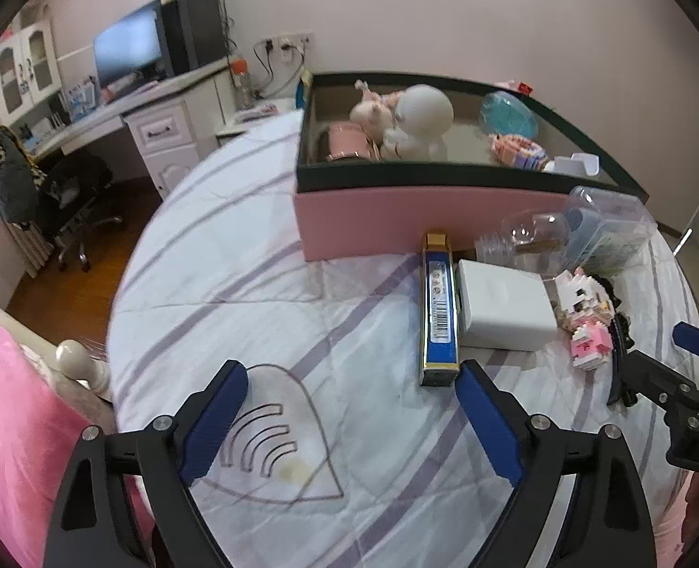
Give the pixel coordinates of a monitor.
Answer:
(127, 48)

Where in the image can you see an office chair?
[53,183]

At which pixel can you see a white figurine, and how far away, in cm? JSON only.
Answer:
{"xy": [421, 118], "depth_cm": 17.1}

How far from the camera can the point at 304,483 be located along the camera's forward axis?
89mm

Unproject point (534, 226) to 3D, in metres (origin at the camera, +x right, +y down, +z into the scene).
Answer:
(0.105, -0.032, 0.136)

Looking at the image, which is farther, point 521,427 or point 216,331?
point 216,331

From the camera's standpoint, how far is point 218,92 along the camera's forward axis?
903 millimetres

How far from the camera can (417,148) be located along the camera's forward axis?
19.0cm

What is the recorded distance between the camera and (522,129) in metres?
0.246

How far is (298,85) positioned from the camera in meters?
0.979

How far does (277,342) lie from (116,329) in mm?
111

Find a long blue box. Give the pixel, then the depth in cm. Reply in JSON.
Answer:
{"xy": [440, 306], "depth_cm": 12.0}

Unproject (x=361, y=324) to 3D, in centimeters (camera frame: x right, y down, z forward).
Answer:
(0.5, 1.9, 13.3)

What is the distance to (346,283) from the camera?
0.149 metres

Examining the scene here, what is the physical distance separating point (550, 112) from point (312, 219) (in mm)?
320

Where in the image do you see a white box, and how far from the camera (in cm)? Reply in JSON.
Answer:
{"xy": [503, 306], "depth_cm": 11.5}

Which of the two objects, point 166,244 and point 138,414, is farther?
point 166,244

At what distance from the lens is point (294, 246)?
6.52 inches

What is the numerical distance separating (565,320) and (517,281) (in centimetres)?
3.8

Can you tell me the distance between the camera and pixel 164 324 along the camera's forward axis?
13.1 cm

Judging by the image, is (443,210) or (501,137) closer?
(443,210)

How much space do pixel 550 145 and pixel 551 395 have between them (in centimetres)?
29.3
